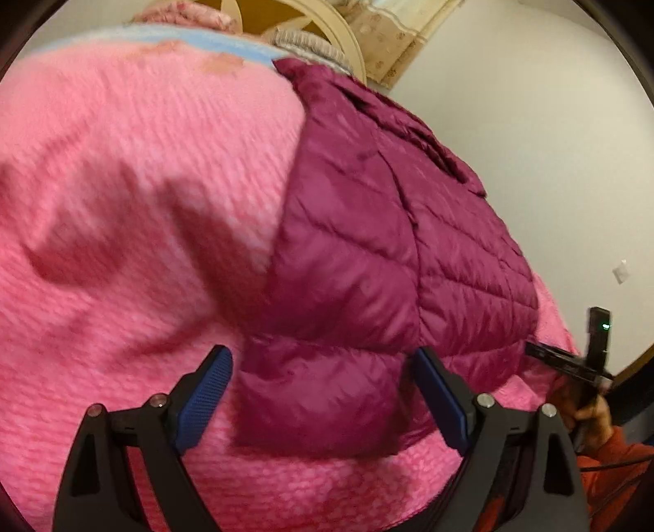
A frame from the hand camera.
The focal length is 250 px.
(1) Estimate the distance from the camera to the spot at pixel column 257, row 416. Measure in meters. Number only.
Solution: 0.075
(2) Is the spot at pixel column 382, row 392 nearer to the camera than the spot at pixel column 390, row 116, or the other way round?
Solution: spot at pixel column 382, row 392
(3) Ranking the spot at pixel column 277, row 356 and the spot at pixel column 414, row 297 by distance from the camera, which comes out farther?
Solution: spot at pixel column 414, row 297
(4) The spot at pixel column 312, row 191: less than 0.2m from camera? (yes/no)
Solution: Yes
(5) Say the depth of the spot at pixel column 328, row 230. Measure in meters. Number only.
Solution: 0.102
